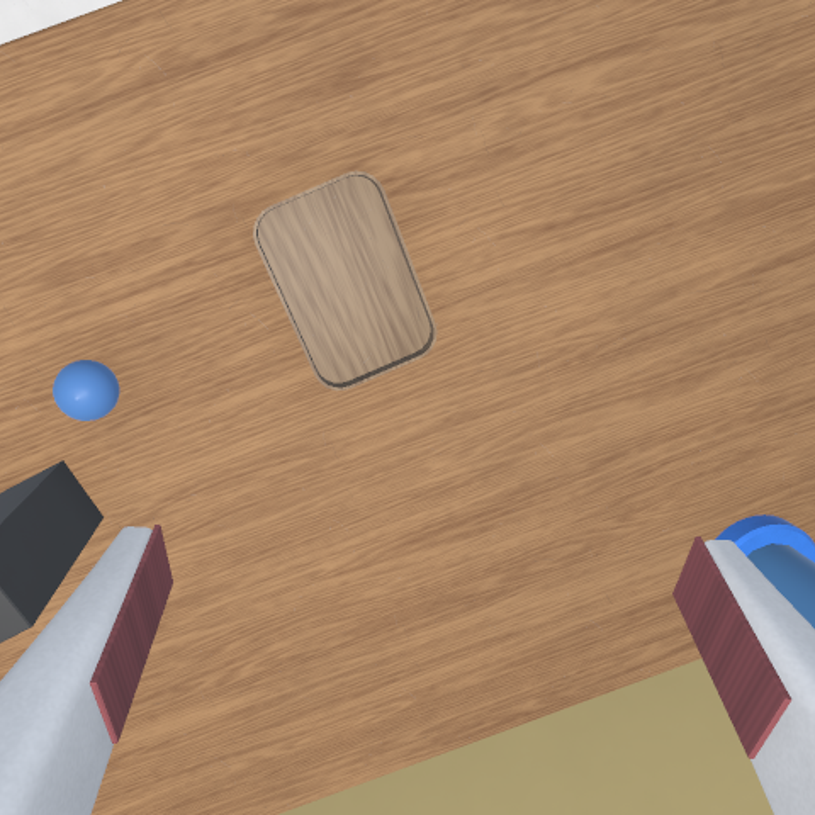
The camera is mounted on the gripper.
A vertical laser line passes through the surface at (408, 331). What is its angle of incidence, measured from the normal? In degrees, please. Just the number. 0
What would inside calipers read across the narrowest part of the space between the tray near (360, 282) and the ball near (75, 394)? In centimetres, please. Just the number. 11.9
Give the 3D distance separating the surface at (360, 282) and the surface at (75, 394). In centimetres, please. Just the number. 19.6
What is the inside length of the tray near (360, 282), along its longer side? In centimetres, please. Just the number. 12.5
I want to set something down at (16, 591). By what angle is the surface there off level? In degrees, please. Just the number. 89
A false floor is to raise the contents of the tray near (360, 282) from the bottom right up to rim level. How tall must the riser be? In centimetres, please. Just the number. 1.4
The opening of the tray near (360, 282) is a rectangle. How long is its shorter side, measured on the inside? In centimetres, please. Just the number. 8.5
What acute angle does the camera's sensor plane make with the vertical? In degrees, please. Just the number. 71
